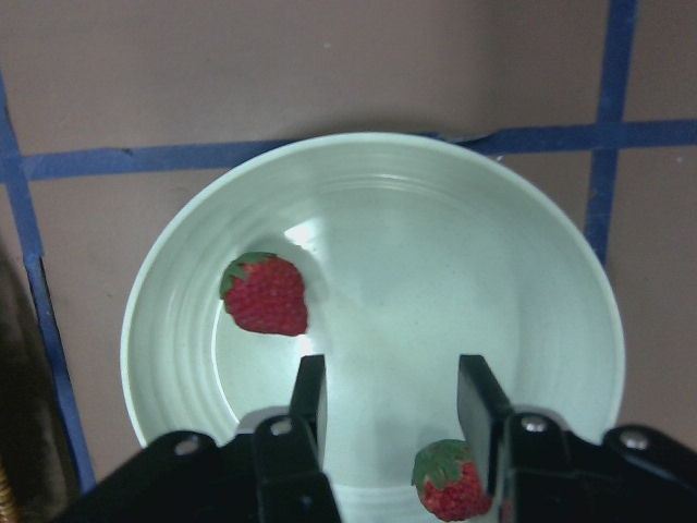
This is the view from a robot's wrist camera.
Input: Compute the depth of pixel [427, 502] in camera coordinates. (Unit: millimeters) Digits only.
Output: 219
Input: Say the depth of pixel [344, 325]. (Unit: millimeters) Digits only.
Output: 214
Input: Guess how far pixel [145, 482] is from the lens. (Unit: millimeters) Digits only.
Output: 93
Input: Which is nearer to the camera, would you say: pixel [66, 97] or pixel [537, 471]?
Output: pixel [537, 471]
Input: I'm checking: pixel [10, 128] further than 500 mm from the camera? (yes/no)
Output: No.
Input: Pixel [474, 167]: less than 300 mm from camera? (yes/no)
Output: Yes.
